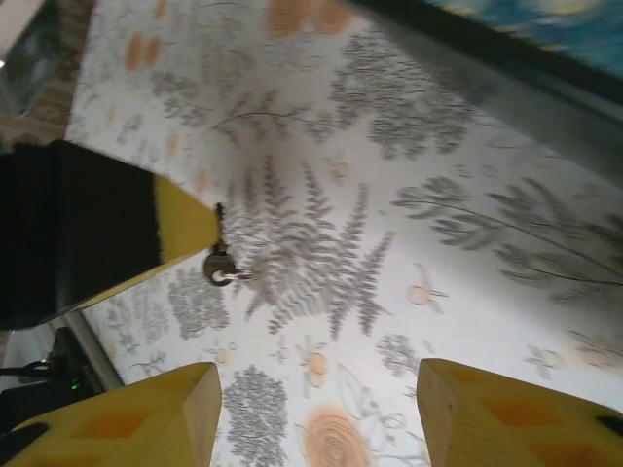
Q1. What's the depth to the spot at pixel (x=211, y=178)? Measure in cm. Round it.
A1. 27

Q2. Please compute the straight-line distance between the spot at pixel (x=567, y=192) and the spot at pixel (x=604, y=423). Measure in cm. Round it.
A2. 9

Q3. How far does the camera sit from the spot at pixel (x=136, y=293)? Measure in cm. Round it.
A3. 33

